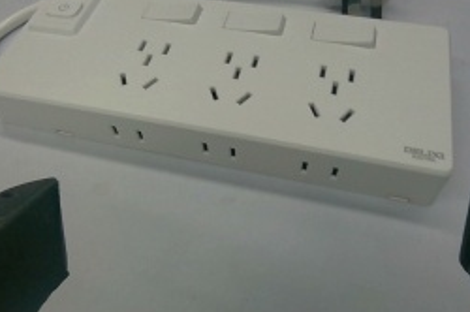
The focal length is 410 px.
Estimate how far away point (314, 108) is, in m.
0.175
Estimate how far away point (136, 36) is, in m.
0.206
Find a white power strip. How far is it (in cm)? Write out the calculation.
Location: (299, 94)
Edges: (17, 36), (449, 120)
Apparent size = sqrt((449 - 17)^2 + (120 - 36)^2) = 440 px
Real size: about 21.0 cm
Distance = focal length * real size / apparent size = 410 * 21.0 / 440 = 19.6 cm
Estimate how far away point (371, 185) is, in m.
0.172
